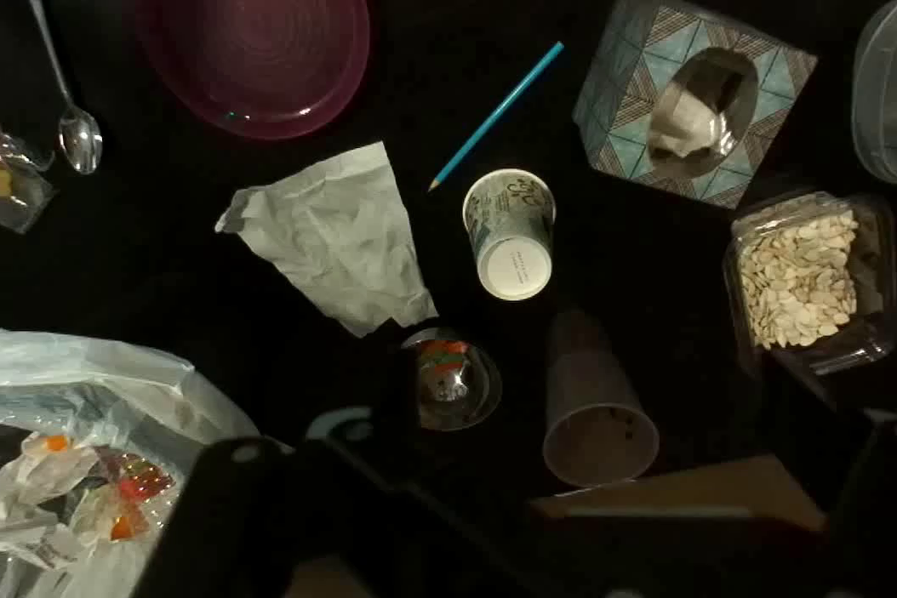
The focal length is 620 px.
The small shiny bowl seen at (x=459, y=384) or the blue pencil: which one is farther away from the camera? the small shiny bowl
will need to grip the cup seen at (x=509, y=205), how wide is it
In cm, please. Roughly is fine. 7 centimeters
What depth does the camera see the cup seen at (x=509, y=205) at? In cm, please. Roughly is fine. 53 centimeters
